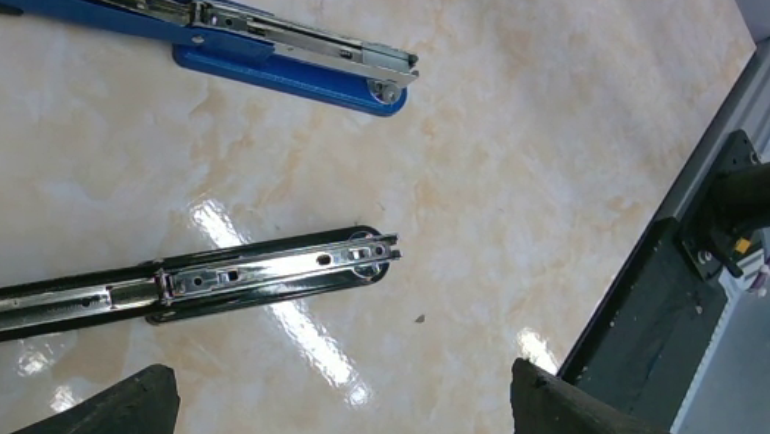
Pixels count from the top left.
- jaw tips to the blue stapler at 222,38 forward along the approach axis: 21cm
- the blue stapler at 222,38 horizontal side vs hand: left
